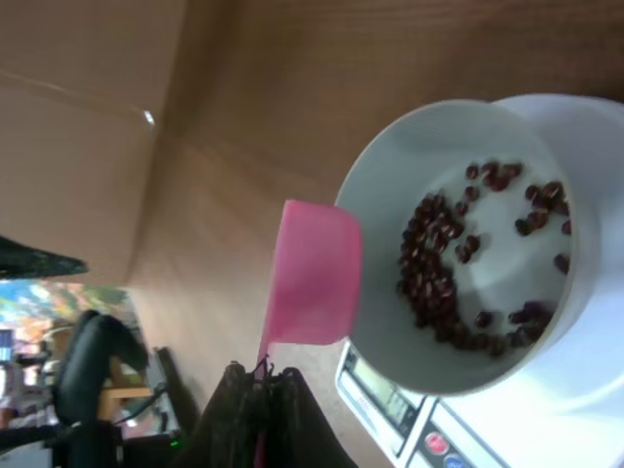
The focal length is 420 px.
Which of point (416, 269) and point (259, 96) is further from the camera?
point (259, 96)

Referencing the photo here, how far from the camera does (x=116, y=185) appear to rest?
87.7 centimetres

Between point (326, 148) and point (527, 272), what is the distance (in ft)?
0.761

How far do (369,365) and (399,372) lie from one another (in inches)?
0.51

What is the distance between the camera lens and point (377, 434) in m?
0.277

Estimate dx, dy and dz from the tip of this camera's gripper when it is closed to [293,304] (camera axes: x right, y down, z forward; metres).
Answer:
(0.004, -0.017, 0.013)

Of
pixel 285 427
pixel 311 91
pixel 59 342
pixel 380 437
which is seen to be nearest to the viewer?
pixel 285 427

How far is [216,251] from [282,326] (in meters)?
0.462

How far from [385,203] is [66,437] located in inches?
16.90

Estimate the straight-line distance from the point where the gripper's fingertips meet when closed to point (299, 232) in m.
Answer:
0.040

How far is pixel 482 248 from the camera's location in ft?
0.666

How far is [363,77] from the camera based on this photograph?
356 mm

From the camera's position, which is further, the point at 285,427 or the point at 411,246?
the point at 411,246

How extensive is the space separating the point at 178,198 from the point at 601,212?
639 millimetres

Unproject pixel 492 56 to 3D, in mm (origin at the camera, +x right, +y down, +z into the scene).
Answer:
(107, -106, 262)

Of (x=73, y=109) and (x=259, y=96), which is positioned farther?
(x=73, y=109)

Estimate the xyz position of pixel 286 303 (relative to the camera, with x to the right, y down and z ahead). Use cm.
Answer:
(-0.7, 1.8, 10.7)

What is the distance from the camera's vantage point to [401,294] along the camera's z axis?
231 millimetres

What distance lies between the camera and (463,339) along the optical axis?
0.202 metres

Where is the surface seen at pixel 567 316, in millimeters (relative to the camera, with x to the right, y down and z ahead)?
(84, 27, 146)

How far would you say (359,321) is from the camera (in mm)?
216

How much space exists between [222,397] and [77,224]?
3.058ft

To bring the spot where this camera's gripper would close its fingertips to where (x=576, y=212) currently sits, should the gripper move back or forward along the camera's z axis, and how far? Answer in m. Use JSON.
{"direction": "forward", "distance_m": 0.041}

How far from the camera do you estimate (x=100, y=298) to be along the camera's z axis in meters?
2.416

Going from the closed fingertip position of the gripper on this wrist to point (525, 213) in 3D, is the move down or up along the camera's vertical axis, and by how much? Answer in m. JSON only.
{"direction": "up", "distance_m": 0.043}

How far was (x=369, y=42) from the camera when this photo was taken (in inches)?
13.94

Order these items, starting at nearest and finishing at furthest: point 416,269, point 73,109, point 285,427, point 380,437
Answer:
point 285,427
point 416,269
point 380,437
point 73,109
